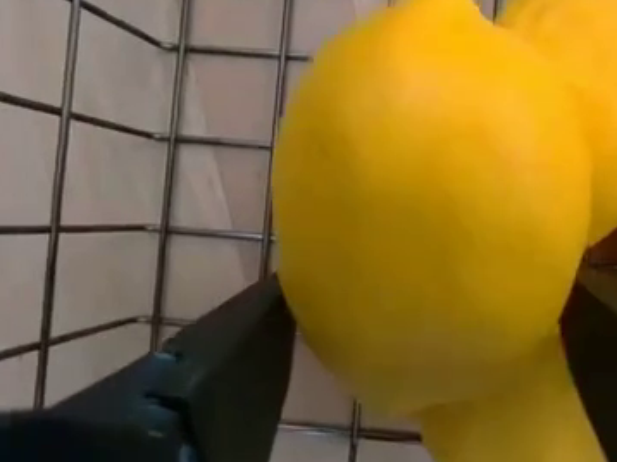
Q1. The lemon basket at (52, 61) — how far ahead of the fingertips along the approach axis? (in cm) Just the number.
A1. 7.1

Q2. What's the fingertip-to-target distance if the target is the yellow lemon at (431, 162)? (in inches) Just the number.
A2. 1.6

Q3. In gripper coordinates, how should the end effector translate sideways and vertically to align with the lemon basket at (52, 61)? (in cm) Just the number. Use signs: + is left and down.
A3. 10.3, -3.8

